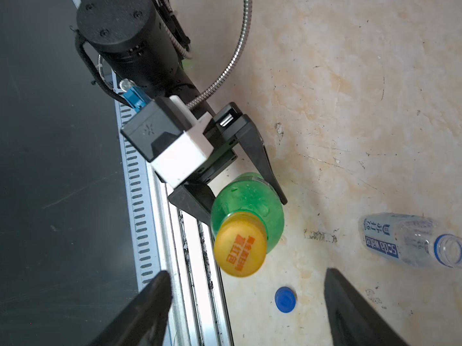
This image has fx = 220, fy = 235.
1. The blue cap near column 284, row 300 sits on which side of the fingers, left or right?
right
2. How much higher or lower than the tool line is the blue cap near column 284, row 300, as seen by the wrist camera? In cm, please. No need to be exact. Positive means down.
25
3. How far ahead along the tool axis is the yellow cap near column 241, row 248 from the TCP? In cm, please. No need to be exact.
4
